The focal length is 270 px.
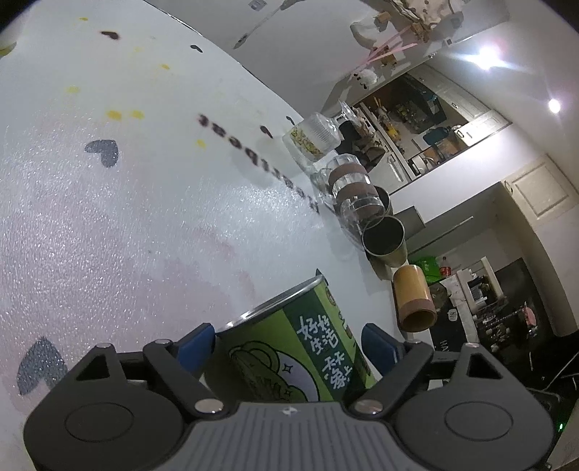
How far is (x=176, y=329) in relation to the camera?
0.476 feet

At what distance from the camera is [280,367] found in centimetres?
12.4

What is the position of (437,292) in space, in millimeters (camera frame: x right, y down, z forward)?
(985, 184, 1590)

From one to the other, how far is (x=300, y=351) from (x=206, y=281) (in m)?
0.088

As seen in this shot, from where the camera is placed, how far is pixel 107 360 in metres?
0.075

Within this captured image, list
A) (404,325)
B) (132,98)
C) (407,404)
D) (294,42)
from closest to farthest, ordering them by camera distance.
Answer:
(407,404), (132,98), (404,325), (294,42)

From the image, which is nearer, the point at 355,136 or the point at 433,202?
the point at 355,136

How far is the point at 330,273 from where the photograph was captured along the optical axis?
33.2cm

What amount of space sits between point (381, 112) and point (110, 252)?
10.968 ft

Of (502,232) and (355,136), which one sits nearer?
(355,136)

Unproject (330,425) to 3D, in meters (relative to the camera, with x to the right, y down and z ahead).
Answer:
(0.010, 0.037, 0.054)

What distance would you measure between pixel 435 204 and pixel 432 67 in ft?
6.628

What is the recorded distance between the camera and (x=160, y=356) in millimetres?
85

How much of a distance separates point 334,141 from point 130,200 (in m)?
0.348

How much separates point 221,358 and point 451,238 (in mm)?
2176

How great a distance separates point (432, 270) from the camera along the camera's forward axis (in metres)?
1.916

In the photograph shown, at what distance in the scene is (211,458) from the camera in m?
0.043

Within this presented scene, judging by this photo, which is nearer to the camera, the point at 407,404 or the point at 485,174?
the point at 407,404

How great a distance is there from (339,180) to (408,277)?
0.225m

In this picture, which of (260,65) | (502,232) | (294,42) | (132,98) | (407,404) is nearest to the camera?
(407,404)

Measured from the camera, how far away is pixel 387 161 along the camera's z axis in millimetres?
2222

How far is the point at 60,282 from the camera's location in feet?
0.328

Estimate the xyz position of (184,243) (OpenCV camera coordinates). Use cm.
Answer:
(-7.2, -1.5, 17.8)
